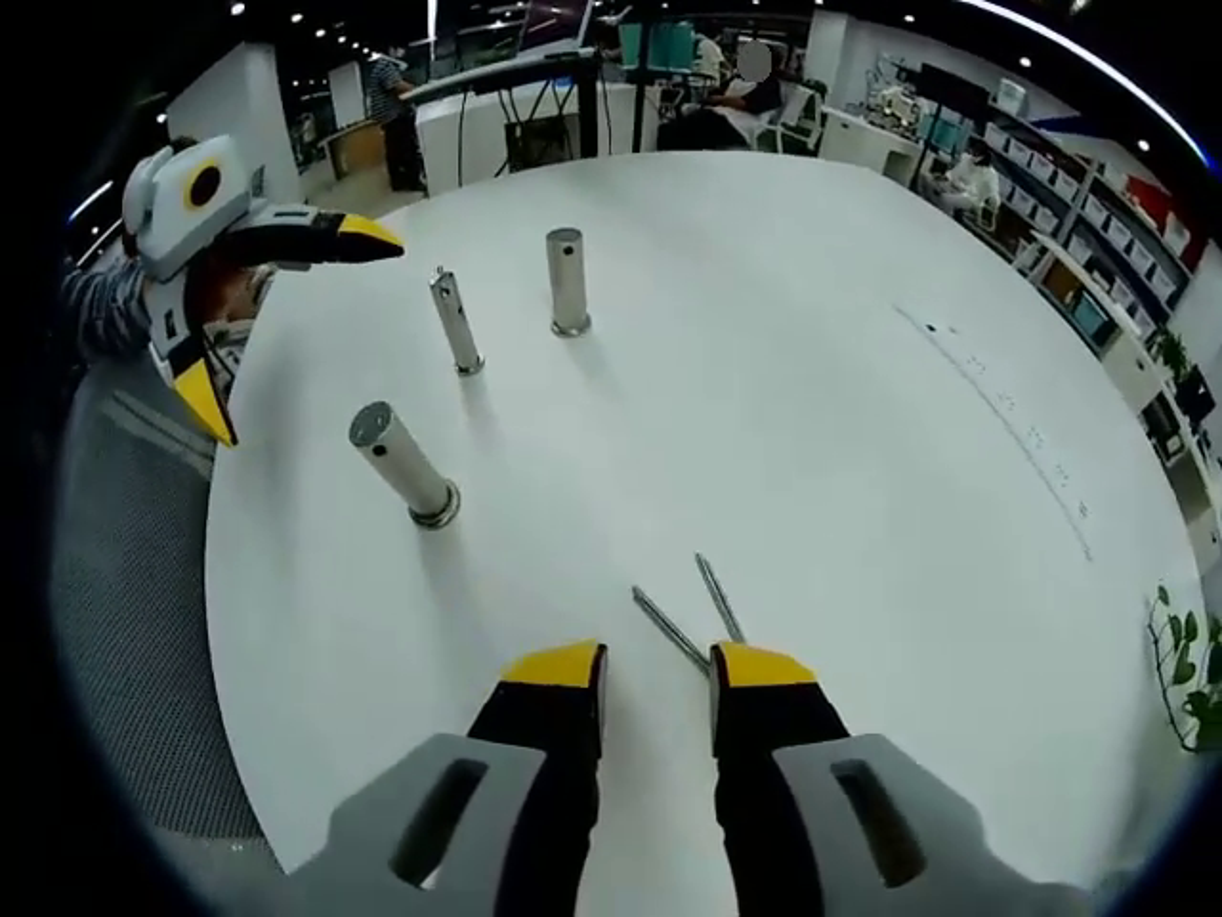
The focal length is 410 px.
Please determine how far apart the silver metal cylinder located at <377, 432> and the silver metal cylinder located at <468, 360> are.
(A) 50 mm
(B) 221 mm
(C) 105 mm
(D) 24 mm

C

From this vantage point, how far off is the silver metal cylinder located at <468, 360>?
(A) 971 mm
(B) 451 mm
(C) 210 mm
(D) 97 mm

C

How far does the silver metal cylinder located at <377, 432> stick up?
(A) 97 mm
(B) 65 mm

B

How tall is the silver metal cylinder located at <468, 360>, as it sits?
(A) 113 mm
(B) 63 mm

B

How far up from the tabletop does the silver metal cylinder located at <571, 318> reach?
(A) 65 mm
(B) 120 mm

A

